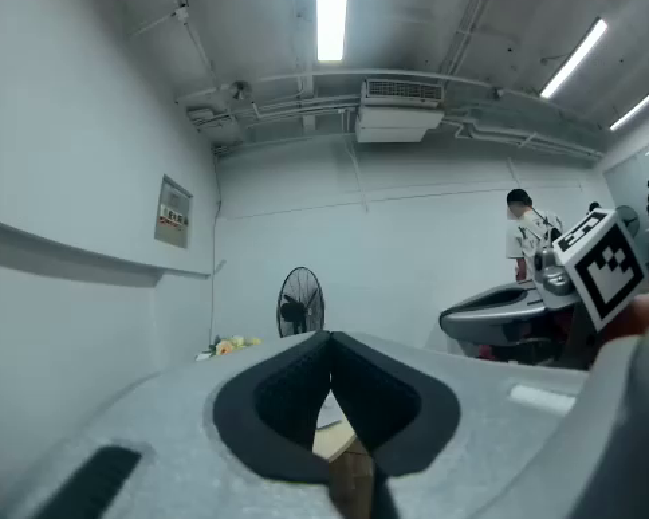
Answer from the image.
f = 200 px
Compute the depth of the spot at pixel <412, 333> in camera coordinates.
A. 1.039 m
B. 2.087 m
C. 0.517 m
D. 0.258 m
B.
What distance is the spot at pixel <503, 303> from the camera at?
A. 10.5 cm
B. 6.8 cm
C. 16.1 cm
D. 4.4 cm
C.
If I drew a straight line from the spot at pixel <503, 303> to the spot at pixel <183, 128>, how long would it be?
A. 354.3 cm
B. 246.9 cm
B.
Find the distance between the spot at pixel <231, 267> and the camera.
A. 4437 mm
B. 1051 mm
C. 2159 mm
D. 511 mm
C.
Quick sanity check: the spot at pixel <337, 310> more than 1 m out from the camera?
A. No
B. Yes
B.
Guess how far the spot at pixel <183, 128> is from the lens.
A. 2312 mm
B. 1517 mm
B.
